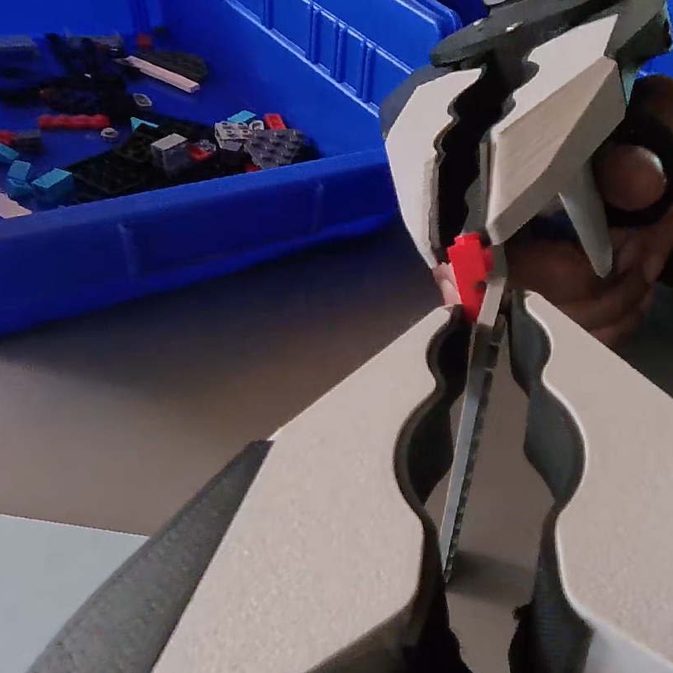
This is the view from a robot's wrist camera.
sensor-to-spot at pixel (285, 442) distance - 9.8 cm
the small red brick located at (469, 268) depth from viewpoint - 13.4 cm
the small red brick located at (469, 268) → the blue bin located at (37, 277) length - 16.7 cm
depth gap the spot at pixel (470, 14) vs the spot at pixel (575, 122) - 42.0 cm
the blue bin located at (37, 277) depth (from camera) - 25.0 cm
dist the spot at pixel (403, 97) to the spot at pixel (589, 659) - 19.1 cm
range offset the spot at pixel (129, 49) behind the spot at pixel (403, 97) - 26.5 cm
